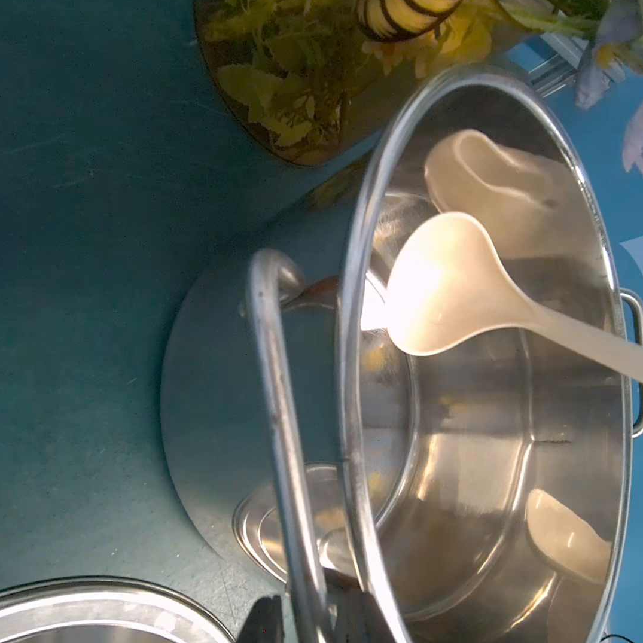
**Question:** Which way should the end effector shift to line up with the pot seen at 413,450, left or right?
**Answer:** right

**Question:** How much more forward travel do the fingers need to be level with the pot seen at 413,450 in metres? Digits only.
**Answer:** 0.220

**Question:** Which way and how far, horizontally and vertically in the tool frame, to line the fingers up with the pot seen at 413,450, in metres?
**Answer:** right by 0.084, down by 0.144

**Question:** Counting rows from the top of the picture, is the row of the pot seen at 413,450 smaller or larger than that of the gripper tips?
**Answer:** smaller

